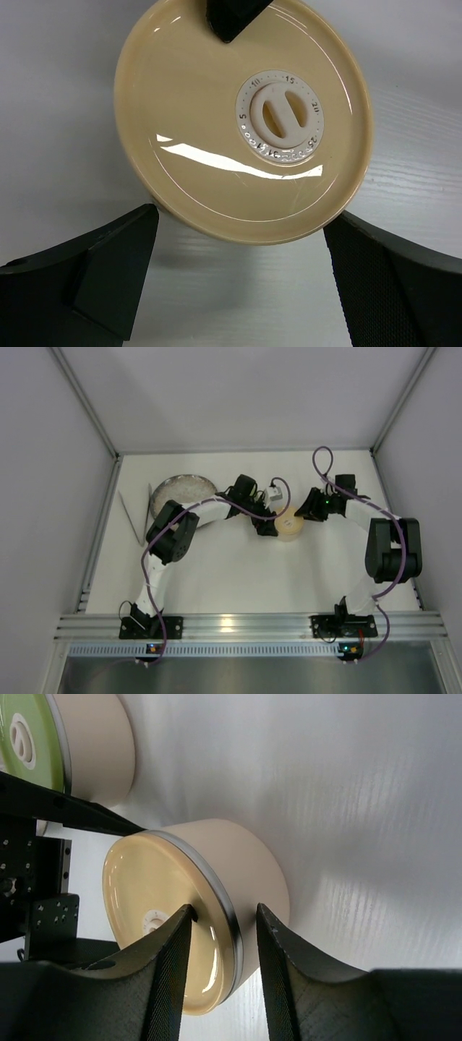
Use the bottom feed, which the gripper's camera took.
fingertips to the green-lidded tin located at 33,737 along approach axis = 13.5 centimetres
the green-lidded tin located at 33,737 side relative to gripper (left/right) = Left
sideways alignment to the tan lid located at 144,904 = 5.0 centimetres left
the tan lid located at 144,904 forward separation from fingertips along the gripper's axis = 1.6 centimetres
